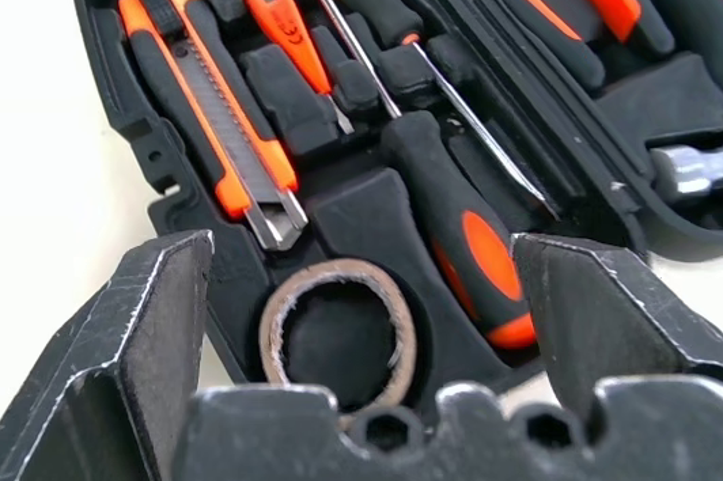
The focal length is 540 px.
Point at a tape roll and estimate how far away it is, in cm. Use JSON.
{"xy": [336, 272], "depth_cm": 17.8}
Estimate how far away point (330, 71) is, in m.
0.217
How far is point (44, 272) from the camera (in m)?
0.211
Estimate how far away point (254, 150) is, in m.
0.202
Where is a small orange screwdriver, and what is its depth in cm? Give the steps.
Position in the image: (269, 0)
Endpoints: (270, 39), (302, 19)
Apparent size = √((302 − 270)² + (39 − 19)²) = 38 px
True size ≈ 1.6 cm
Distance = focal length × true size / apparent size = 540 × 1.6 / 38 = 22.7 cm
